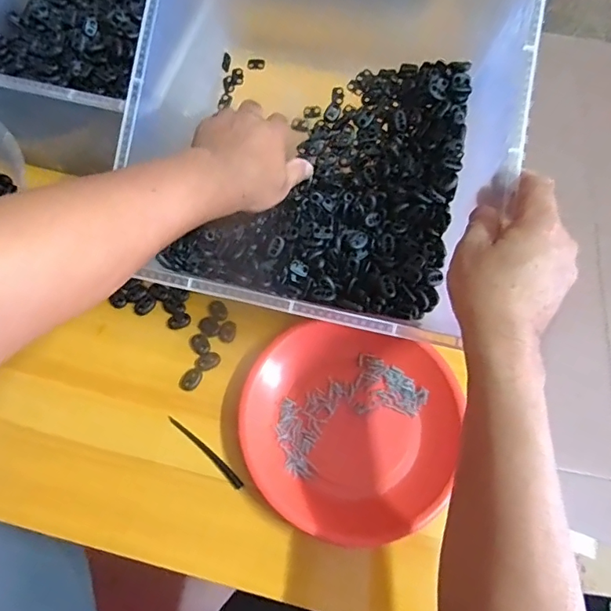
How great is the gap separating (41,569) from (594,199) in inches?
49.99

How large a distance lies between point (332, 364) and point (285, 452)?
0.092m

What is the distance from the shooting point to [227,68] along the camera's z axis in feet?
1.713

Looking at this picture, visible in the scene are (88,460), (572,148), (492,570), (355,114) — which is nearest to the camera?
(492,570)

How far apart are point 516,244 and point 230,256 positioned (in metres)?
0.250

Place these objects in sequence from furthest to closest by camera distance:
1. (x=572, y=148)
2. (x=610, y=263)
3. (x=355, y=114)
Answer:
(x=572, y=148)
(x=610, y=263)
(x=355, y=114)

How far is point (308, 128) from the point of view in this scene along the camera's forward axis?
51.5 cm

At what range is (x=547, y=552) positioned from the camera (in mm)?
264

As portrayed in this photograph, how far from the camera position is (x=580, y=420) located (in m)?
1.056

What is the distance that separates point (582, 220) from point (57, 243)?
1.231 metres

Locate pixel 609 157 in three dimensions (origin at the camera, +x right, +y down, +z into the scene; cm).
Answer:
(70.8, -34.6, 116.6)

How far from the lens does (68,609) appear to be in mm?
456

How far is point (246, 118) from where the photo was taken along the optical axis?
1.429 feet

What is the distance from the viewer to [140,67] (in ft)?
1.249

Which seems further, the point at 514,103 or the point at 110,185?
the point at 514,103

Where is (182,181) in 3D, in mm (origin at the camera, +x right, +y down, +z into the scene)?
(-86, -87, 342)

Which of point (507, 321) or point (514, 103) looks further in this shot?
point (514, 103)

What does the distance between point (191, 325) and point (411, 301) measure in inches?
8.28

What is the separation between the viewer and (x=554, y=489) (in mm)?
276

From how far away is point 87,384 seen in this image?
1.457 ft

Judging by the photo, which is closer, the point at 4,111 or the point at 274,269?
the point at 274,269

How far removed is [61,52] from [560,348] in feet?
3.645

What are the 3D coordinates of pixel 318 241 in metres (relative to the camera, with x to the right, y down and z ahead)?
(0.012, -0.059, 0.459)
